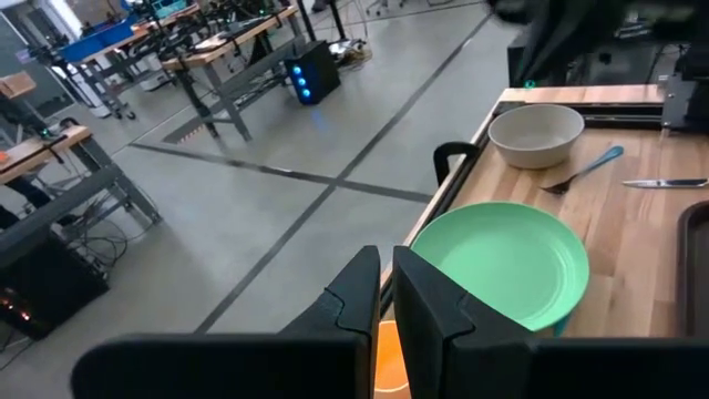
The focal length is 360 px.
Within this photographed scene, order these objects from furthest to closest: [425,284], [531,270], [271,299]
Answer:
[271,299], [531,270], [425,284]

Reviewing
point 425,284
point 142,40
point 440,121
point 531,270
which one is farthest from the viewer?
point 142,40

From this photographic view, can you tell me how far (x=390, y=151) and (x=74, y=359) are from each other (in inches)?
89.08

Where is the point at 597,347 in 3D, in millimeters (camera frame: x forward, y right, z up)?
(35, 24, -14)

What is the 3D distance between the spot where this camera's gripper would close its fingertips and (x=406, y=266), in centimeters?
1.7

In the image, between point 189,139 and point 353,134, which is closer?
point 353,134

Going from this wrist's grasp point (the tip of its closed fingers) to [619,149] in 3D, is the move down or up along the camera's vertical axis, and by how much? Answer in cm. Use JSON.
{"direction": "up", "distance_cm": 12.0}

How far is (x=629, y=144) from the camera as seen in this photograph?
0.68m

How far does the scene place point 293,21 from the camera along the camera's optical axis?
373.0 cm

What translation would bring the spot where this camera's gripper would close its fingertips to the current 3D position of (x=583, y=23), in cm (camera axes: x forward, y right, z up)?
(19.3, 18.3, 17.2)

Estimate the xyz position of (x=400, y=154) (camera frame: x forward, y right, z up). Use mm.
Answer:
(2507, 304, 334)

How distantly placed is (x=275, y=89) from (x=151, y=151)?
62.98 inches

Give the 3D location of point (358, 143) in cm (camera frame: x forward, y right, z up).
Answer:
(280.9, 1.1, 46.1)

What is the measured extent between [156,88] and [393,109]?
14.529ft

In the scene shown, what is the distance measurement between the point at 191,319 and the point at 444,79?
2.71 m

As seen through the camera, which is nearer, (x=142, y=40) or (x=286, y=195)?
(x=286, y=195)

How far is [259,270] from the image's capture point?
2.05 meters

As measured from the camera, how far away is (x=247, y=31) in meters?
3.21

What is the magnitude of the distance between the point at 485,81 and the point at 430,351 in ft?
10.44

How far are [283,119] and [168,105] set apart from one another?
2386mm

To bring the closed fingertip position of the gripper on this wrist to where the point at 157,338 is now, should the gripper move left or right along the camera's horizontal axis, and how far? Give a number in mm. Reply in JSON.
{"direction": "left", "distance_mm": 30}

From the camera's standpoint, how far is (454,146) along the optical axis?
77.9 cm

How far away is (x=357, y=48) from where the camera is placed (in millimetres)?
4345

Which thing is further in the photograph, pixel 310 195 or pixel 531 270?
pixel 310 195

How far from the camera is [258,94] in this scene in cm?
379.0

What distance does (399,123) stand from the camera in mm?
2853

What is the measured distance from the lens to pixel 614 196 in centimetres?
59.9
